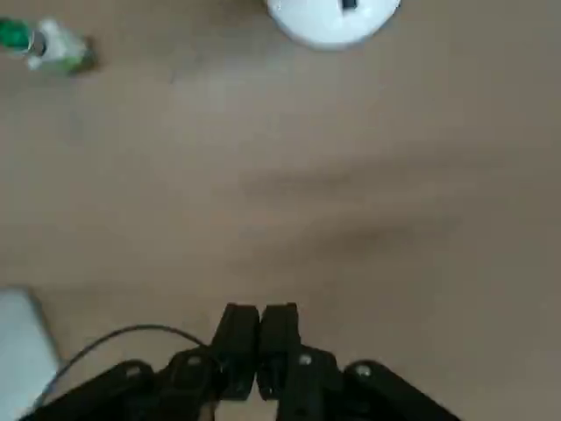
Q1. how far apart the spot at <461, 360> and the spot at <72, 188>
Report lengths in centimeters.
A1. 51.6 centimeters.

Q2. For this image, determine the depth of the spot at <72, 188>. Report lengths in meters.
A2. 0.393 meters.

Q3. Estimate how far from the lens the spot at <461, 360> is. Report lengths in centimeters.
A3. 41.9 centimeters.

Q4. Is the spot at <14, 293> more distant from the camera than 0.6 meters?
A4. No.

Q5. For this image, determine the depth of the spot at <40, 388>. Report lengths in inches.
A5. 17.1 inches.

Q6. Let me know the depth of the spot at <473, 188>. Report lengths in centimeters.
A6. 36.0 centimeters.

